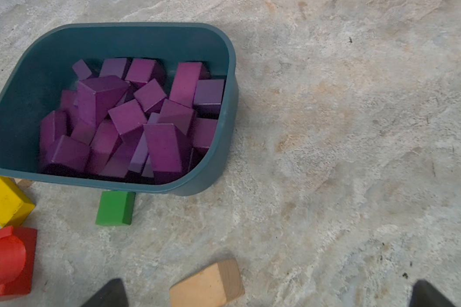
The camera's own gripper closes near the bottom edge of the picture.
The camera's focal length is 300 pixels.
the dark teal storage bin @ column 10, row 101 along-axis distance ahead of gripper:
22.4 cm
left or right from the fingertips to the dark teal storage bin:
left
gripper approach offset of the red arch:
14.2 cm
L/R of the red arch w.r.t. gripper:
left
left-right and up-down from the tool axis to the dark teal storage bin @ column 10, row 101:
left 28.0 cm; down 2.8 cm
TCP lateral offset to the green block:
left 16.2 cm
